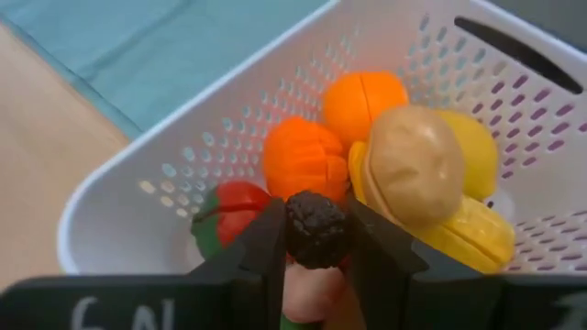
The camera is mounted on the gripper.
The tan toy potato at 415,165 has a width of 4.1 centimeters.
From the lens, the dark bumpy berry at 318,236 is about 9.8 centimeters away.
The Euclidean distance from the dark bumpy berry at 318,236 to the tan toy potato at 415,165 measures 5.0 centimeters.
